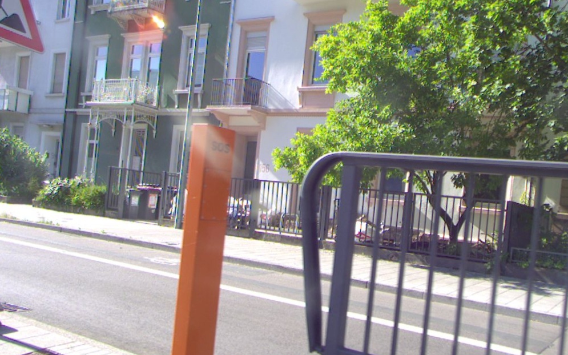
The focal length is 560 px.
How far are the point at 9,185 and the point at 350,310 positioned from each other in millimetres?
19616

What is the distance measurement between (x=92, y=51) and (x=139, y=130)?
4.70 metres

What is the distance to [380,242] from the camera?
242cm

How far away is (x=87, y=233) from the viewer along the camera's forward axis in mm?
13239

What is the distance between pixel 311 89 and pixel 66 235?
9629 mm

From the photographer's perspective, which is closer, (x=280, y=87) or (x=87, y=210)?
(x=87, y=210)

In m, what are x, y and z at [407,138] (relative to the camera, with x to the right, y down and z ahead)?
(2.63, -0.79, 11.83)

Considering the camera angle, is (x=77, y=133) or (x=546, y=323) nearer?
(x=546, y=323)

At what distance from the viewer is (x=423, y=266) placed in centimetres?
1176

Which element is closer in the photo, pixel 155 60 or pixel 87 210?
pixel 87 210

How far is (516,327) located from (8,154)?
865 inches

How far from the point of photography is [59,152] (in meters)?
28.4

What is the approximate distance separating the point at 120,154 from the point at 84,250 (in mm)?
15299

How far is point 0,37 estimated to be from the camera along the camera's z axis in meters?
4.77

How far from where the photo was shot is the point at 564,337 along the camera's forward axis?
6.70 meters

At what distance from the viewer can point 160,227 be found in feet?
55.5

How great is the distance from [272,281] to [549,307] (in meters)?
4.28

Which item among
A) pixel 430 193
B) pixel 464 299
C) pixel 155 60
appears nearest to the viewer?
pixel 464 299

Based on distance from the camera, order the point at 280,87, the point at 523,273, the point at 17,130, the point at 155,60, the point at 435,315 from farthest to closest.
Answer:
the point at 17,130, the point at 155,60, the point at 280,87, the point at 523,273, the point at 435,315

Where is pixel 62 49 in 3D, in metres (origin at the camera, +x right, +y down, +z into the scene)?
(-10.75, -5.99, 28.98)

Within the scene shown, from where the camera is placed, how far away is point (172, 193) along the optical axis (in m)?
19.9

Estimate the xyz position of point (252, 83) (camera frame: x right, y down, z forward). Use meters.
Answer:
(-1.20, -3.58, 22.89)

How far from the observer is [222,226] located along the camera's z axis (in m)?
2.82
